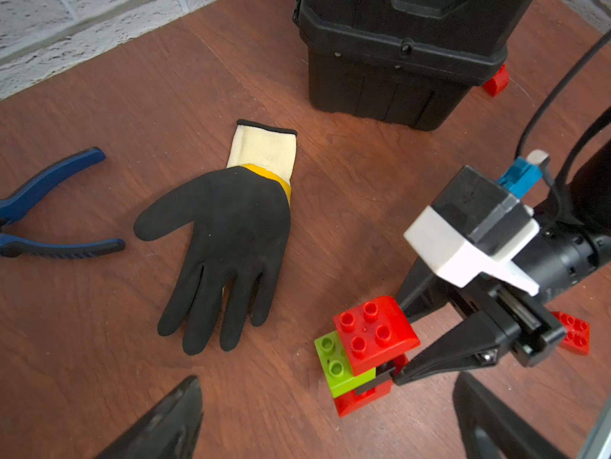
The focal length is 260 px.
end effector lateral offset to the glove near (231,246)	Left by 10.3 centimeters
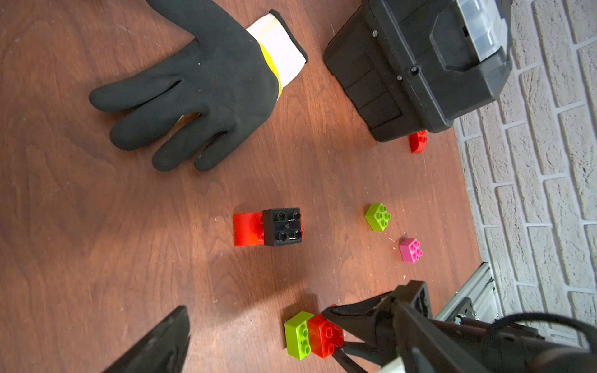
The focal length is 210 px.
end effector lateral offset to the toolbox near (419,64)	Right by 16.4 centimeters
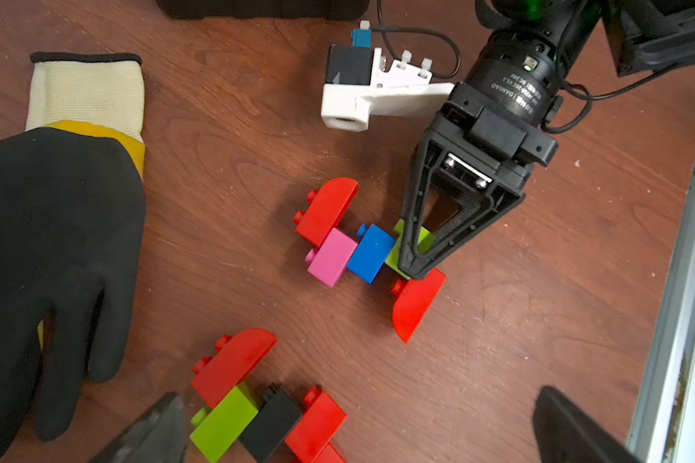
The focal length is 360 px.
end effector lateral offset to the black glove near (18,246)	Left by 21.4 centimeters
